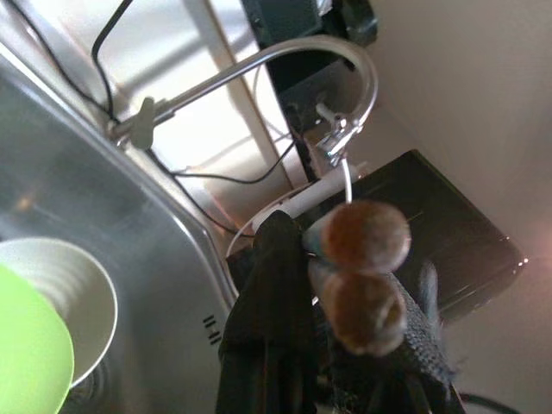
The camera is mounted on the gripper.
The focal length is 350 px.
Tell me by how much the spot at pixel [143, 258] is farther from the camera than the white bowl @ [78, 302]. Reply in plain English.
Seen from the camera, the spot at pixel [143, 258] lies further off than the white bowl @ [78, 302] by about 6.4 inches.

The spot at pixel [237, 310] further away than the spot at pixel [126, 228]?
No

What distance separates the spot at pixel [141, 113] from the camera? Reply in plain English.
Seen from the camera, the spot at pixel [141, 113] lies at a depth of 16.9 inches.

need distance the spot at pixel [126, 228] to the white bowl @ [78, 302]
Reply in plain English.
distance from the spot at pixel [126, 228] to the white bowl @ [78, 302] is roughly 5.8 inches

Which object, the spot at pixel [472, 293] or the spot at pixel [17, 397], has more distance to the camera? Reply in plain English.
Measured from the camera, the farther of the spot at pixel [472, 293] and the spot at pixel [17, 397] is the spot at pixel [472, 293].

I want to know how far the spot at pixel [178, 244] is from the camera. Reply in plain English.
From where the picture was taken, the spot at pixel [178, 244] is about 22.9 inches away.

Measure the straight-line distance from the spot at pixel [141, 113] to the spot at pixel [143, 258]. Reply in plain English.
Measured point to point, the spot at pixel [141, 113] and the spot at pixel [143, 258] are 9.9 inches apart.

